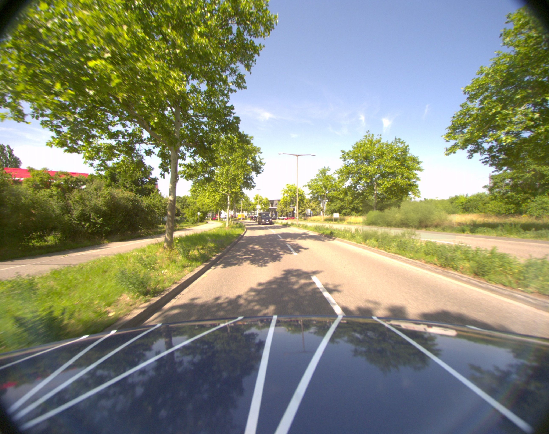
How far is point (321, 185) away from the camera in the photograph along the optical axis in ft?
127

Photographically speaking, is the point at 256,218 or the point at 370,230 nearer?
the point at 370,230

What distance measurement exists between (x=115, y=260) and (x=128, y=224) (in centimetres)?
916

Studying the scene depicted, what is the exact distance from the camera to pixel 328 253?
8.39 meters

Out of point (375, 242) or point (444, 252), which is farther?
point (375, 242)

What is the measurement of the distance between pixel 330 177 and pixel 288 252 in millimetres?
32016

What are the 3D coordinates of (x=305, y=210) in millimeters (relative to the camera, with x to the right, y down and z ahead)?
(10631, -2970, 68026)

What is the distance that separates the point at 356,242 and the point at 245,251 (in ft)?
18.3

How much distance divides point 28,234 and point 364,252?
14908mm

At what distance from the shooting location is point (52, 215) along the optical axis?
10.5 metres

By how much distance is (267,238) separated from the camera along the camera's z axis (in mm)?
15249

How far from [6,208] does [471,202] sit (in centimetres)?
6377

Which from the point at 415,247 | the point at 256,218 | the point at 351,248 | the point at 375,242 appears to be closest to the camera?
the point at 415,247

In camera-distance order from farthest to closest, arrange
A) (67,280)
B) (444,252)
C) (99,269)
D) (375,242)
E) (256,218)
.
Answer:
(256,218)
(375,242)
(99,269)
(444,252)
(67,280)

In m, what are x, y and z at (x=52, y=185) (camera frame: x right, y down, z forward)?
(-12.75, -1.91, 11.00)

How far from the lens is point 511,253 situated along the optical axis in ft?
24.5

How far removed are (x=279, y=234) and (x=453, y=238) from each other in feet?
39.2

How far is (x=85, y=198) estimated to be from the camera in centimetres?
1135

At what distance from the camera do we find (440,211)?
423 inches

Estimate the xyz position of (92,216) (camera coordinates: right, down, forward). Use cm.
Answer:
(-1082, -14, 1137)

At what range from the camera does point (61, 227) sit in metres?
11.1

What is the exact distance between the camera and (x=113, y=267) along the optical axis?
6074 millimetres

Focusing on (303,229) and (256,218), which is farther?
(256,218)
